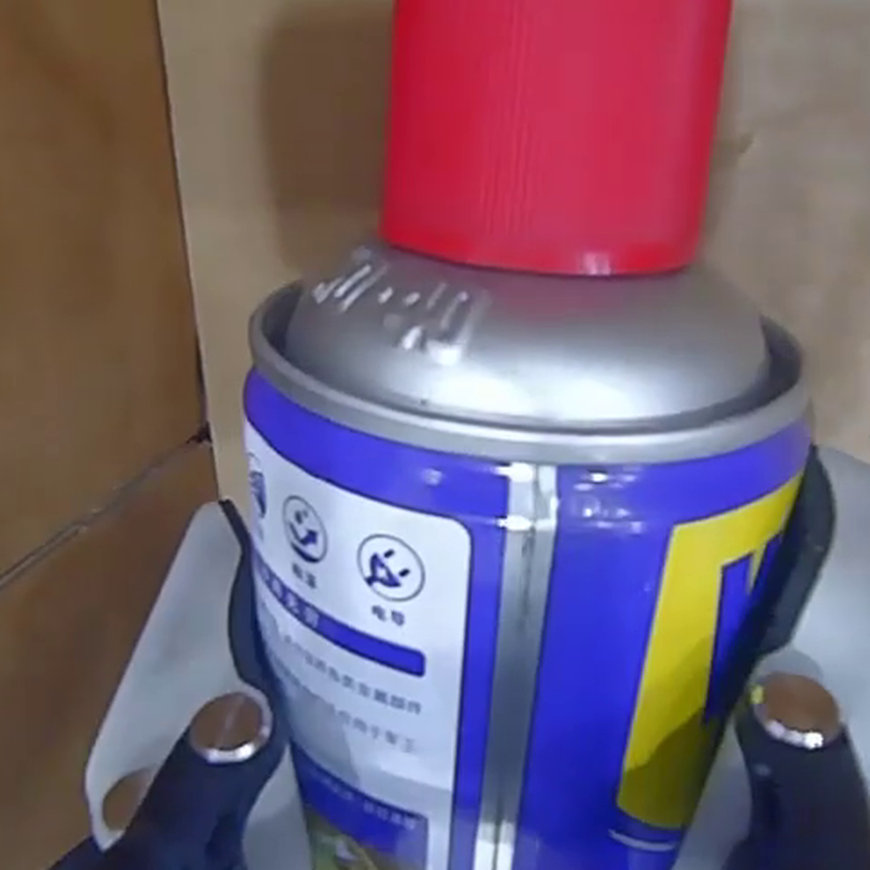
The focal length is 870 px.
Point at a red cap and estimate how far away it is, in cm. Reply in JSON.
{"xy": [549, 111], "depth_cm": 7.8}
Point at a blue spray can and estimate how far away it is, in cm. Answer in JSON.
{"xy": [520, 674], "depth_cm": 8.5}
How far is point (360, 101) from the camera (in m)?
0.13
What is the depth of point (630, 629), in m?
0.08
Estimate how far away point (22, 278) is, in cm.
10.8
